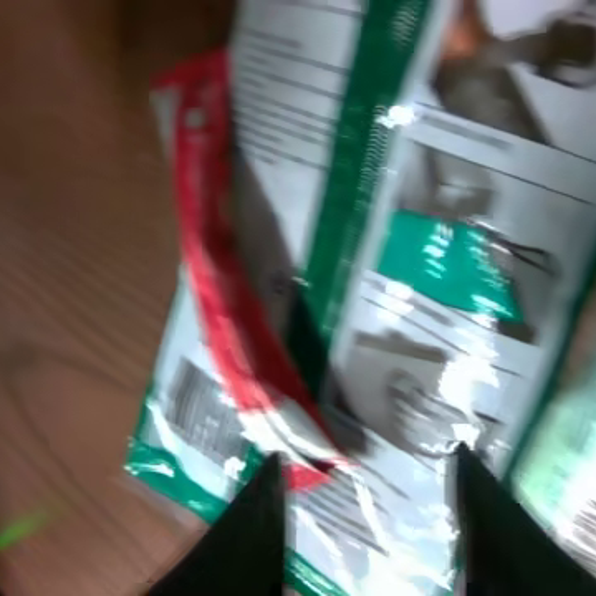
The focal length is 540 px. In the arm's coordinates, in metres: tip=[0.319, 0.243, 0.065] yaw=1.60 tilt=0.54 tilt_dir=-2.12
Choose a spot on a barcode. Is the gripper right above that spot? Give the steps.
Barcode: at (201, 413)
Where the gripper would land: (455, 394)
Error right in the picture ~ -0.096 m
Error up in the picture ~ -0.023 m
Picture right, in the arm's axes = (cos(yaw), sin(yaw)) = (cos(1.60), sin(1.60)) = (-0.029, 1.000)
Picture up, in the arm's axes = (-sin(yaw), cos(yaw)) = (-1.000, -0.029)
Move = error right * picture right + error up * picture up = -0.096 * (-0.029, 1.000) + (-0.023) * (-1.000, -0.029) = (0.026, -0.095) m
New position = tip + move = (0.319, 0.243) + (0.026, -0.095) = (0.345, 0.148) m
Length of the move = sqrt(0.026**2 + (-0.095)**2) = 0.098 m
Lined up (within 0.02 m)? 0.098 >= 0.02, so no
